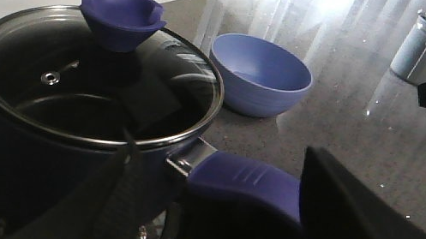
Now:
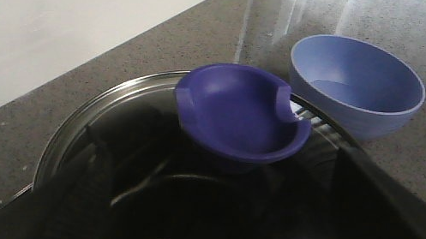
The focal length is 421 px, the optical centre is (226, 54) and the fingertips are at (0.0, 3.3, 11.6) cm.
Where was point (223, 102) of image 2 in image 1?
[115, 8]
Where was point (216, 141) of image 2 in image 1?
[102, 17]
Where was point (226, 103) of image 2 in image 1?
[119, 10]
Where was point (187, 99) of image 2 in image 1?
out of view
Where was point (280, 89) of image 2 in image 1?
[156, 8]
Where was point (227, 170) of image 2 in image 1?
[106, 46]
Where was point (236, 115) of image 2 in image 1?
[122, 16]
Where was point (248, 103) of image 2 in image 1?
[132, 12]
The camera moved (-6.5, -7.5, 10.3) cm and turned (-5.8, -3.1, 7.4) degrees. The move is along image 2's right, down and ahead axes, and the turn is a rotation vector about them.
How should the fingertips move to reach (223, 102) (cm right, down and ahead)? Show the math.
In image 1: (115, 8)
Lens distortion: small
Without the rotation = (115, 8) rotated by (5.8, 3.1, -7.4) degrees = (130, -21)
Disparity in y = -21 - 102 = -123 px
Pixels from centre = -21 - 54 = -75 px
Depth = (focal length * move down - pixels from centre * move ahead) / disparity = (421 * (-7.5) - (-75) * 10.3) / (-123) = (-3157.5 - (-772.5)) / (-123) = -2385 / (-123) = 19.4 cm
Right of the camera = (x - centre x) * depth / focal length = (223 - 226) * 19.4 / 421 = -0.1 cm
Down from the camera = (y - centre y) * depth / focal length = (102 - 54) * 19.4 / 421 = 2.2 cm
From the fingertips = (right, down, depth) - fingertips = (-0.1, 2.2, 19.4) - (0.0, 3.3, 11.6) = (-0.1, -1.1, 7.8) cm
Between the fingers? no
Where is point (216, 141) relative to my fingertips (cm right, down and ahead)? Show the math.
In image 1: (102, 17)
Lens distortion: small
Without the rotation = (102, 17) rotated by (5.8, 3.1, -7.4) degrees = (119, -11)
Disparity in y = -11 - 141 = -152 px
Pixels from centre = -11 - 54 = -65 px
Depth = (focal length * move down - pixels from centre * move ahead) / disparity = (421 * (-7.5) - (-65) * 10.3) / (-152) = (-3157.5 - (-669.5)) / (-152) = -2488 / (-152) = 16.4 cm
Right of the camera = (x - centre x) * depth / focal length = (216 - 226) * 16.4 / 421 = -0.4 cm
Down from the camera = (y - centre y) * depth / focal length = (141 - 54) * 16.4 / 421 = 3.4 cm
From the fingertips = (right, down, depth) - fingertips = (-0.4, 3.4, 16.4) - (0.0, 3.3, 11.6) = (-0.4, 0.1, 4.8) cm
Between the fingers? no
